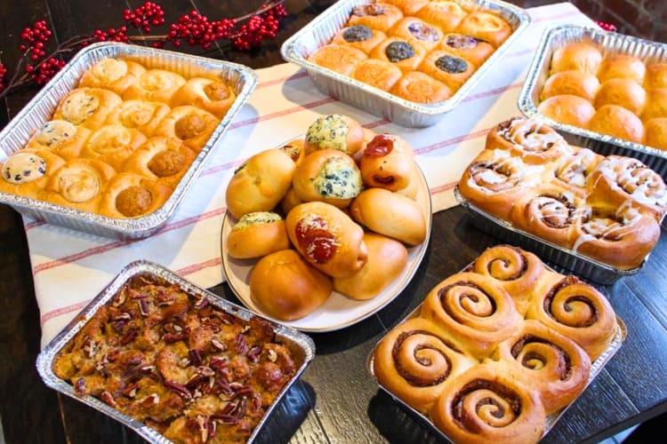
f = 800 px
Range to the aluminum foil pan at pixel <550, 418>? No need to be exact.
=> 76cm
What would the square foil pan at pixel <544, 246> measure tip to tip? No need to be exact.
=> 22cm
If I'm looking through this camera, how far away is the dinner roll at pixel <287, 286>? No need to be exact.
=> 83cm
